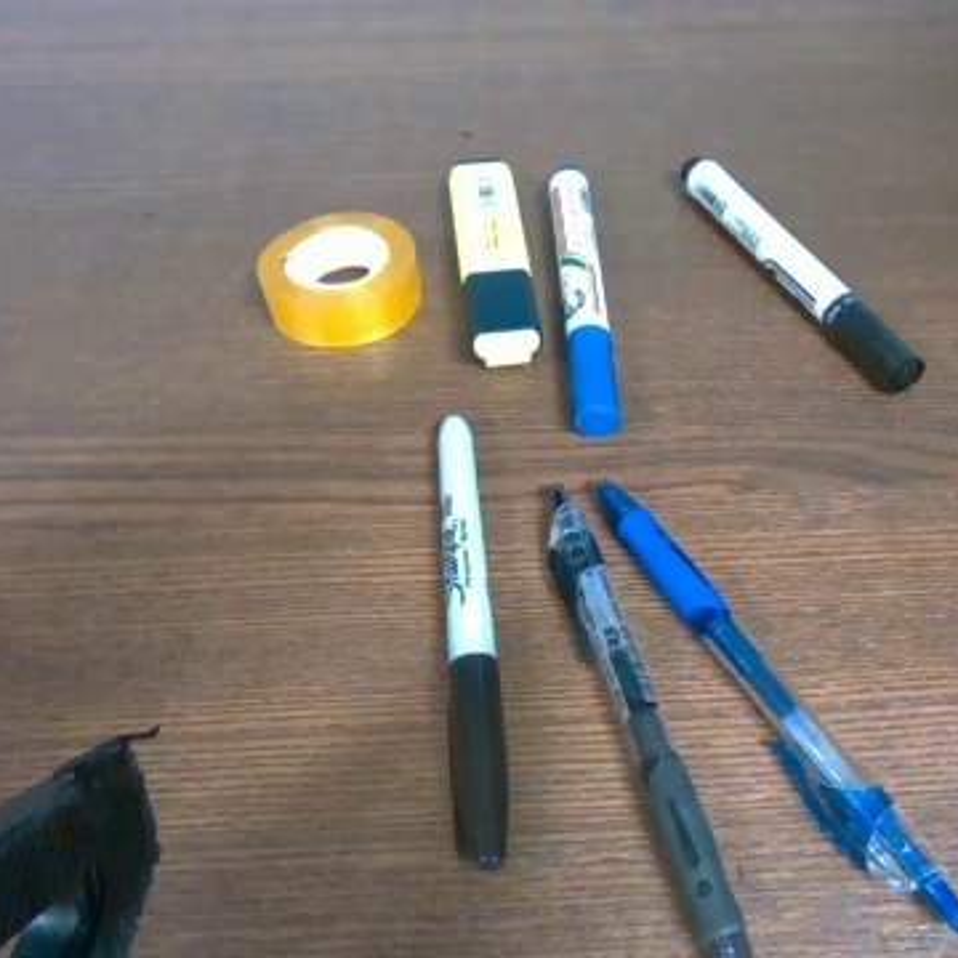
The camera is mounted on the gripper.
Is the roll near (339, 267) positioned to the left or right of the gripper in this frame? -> left
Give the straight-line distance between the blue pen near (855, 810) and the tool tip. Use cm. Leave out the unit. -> 12.8
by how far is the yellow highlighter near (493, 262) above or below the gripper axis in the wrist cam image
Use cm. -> up: 1.3
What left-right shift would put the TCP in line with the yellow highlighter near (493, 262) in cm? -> left: 3.2
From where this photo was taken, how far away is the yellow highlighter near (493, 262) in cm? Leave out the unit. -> 30.9
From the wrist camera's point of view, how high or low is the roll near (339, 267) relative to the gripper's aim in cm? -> up: 1.1
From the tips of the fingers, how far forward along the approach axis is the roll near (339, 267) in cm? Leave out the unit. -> 23.9
